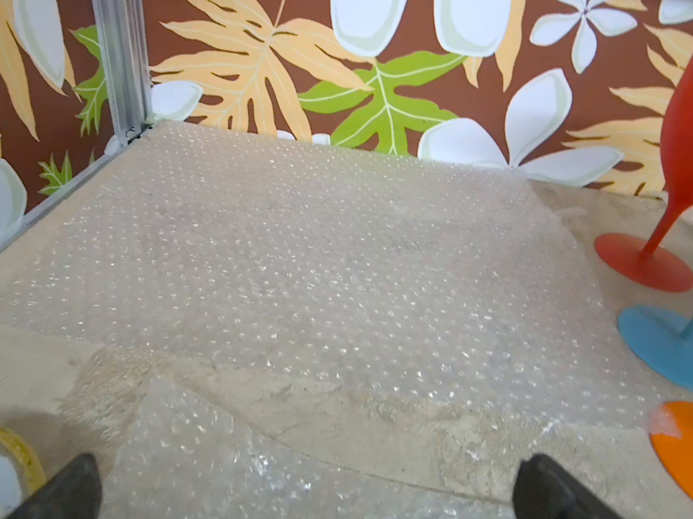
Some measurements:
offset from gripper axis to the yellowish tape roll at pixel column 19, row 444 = left 10.1 cm, down 3.6 cm
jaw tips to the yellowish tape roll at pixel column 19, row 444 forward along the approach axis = 3.8 cm
